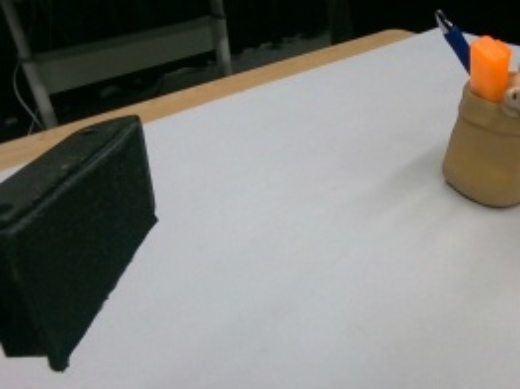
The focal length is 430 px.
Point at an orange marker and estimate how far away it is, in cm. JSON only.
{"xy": [491, 50], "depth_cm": 27.1}
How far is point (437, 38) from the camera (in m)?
0.689
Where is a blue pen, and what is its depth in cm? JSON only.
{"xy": [453, 34], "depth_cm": 31.0}
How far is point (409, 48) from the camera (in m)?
0.644
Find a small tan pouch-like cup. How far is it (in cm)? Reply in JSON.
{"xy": [503, 145], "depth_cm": 29.4}
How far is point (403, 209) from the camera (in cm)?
31.9
